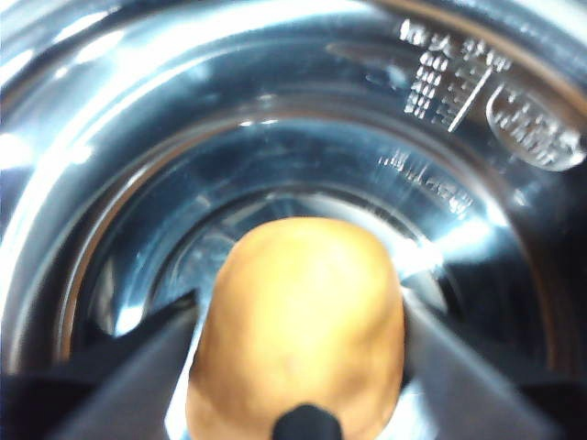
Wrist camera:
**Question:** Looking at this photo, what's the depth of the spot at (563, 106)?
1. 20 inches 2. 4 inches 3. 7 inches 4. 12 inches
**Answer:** 2. 4 inches

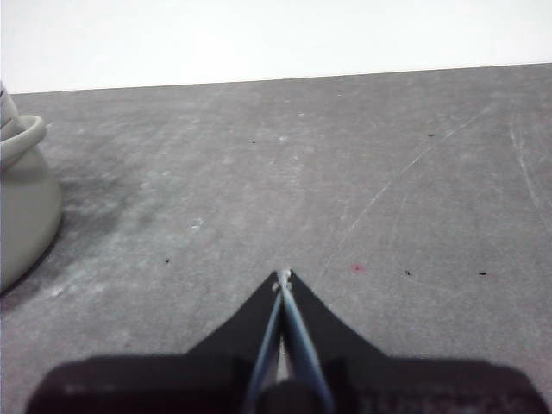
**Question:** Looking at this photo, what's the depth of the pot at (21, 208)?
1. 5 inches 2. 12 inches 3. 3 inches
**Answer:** 2. 12 inches

